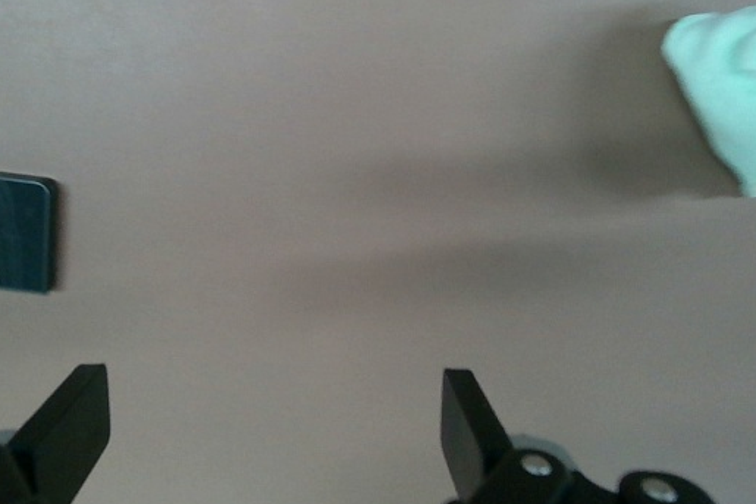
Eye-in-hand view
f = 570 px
1. From the wrist cam's point of view, where is the green plush dinosaur relative to the gripper's aim, horizontally and vertically (millimeters)?
right: 249; up: 109
2. camera to the green plush dinosaur distance pls
Report lengths in millimeters. Leave out the unit.
328
